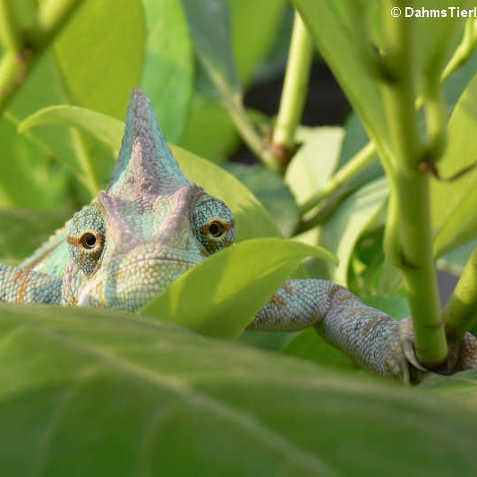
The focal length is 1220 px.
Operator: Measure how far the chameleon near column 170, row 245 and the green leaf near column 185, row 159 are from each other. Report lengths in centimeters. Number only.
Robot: 2.6
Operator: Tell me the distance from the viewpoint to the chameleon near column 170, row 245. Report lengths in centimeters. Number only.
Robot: 36.3
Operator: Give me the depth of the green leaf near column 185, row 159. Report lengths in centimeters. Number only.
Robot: 36.2
